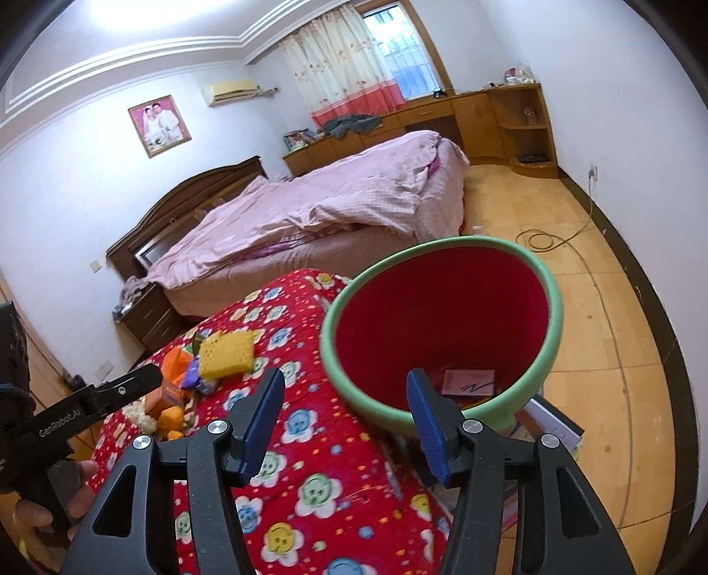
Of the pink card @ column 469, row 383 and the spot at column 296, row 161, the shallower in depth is the pink card @ column 469, row 383.
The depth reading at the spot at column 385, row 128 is 2.6 meters.
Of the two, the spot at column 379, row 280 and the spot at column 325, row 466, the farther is the spot at column 379, row 280.
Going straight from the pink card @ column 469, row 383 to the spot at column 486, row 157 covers 2.7 meters.
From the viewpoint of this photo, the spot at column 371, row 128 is 2.6 meters away.
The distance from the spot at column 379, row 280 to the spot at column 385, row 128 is 3.0 meters.
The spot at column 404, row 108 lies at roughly 2.4 meters from the camera.
